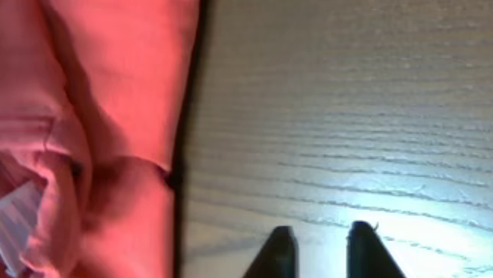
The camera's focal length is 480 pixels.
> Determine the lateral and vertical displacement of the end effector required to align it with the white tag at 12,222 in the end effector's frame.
5.7 in to the left; 3.1 in down
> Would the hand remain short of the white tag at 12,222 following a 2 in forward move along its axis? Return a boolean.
True
